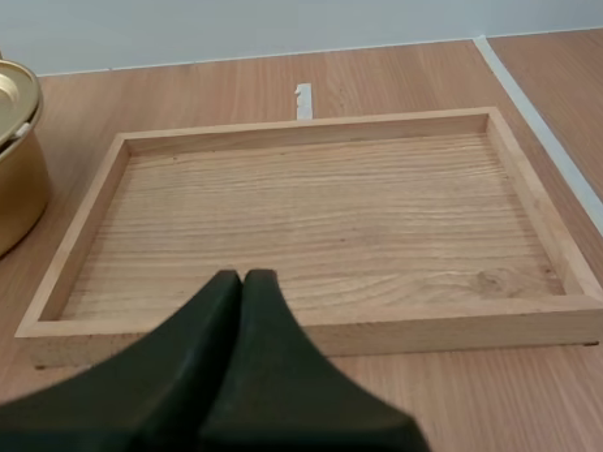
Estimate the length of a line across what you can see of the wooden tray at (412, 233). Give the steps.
Physical size: about 26.3 cm
Opposite edges: (58, 249), (563, 224)
Size in the image = sqrt((563 - 58)^2 + (249 - 224)^2) = 506 px
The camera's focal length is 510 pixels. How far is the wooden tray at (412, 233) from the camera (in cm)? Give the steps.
Distance = focal length * physical size / size in the image = 510 * 26.3 / 506 = 26.5 cm
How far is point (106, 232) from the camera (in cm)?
29.7
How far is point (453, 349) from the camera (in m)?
0.227
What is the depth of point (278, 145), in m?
0.348
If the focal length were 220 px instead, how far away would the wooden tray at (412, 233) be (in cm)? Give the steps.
Distance = focal length * physical size / size in the image = 220 * 26.3 / 506 = 11.4 cm
